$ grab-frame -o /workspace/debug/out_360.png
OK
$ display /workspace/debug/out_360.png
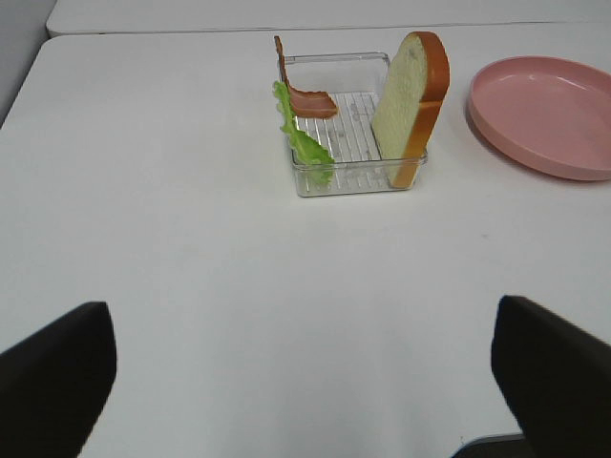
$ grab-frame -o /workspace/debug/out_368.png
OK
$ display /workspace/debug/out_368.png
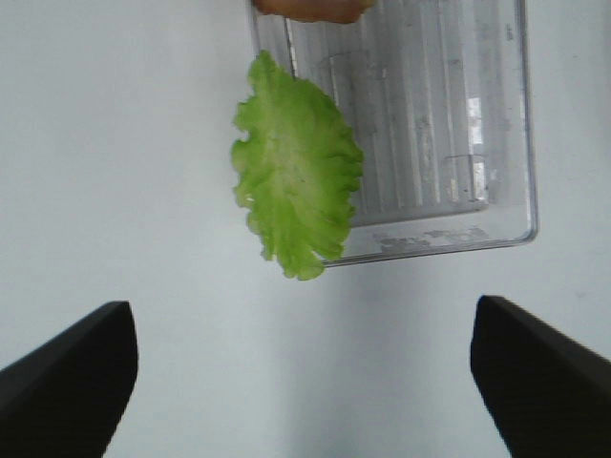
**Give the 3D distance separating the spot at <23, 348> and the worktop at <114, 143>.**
about 15.6cm

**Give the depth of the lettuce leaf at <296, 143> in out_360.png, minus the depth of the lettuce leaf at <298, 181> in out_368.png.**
21.3cm

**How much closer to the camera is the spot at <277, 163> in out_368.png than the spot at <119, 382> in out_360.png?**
12.3cm

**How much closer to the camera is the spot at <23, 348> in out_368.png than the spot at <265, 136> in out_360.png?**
22.2cm

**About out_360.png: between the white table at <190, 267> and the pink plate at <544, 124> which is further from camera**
the pink plate

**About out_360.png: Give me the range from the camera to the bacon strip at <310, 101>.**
about 58.1cm

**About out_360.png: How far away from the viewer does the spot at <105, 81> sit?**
about 60.6cm

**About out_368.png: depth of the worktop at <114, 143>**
about 29.3cm

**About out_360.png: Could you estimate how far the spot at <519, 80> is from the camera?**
about 60.9cm

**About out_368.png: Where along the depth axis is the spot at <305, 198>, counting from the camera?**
about 26.3cm

